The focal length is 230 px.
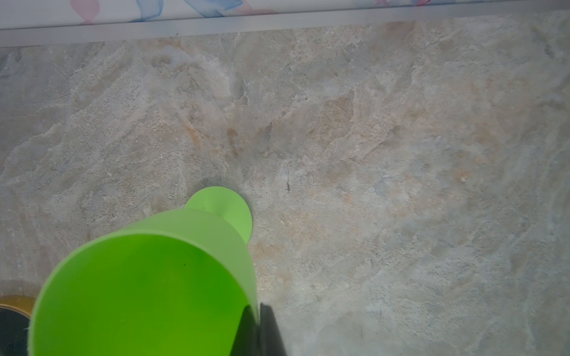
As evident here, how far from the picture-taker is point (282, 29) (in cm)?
25.6

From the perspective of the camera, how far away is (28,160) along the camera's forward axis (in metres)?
0.231

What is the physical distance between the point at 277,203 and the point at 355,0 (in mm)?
221

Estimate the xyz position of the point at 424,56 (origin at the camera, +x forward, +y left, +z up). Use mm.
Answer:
(265, -142, 117)

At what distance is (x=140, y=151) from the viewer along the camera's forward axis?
9.47 inches

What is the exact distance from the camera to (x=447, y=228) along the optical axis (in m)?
0.259

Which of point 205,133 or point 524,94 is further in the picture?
point 524,94

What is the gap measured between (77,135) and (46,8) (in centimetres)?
13.2

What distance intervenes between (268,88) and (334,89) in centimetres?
7.0

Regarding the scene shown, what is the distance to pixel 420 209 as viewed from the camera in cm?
25.8

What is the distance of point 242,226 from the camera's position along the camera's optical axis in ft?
0.789

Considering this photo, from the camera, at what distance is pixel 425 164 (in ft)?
0.854

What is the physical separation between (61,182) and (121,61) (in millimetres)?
145

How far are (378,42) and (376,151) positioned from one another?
0.351ft

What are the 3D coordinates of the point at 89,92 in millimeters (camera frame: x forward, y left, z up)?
(239, 221, 90)

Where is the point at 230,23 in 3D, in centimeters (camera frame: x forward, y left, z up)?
(25.3, 6.1, 15.7)

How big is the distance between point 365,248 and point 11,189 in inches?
15.78

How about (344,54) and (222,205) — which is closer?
(222,205)

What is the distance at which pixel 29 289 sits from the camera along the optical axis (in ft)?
0.741

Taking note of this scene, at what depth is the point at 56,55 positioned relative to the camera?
0.238 meters
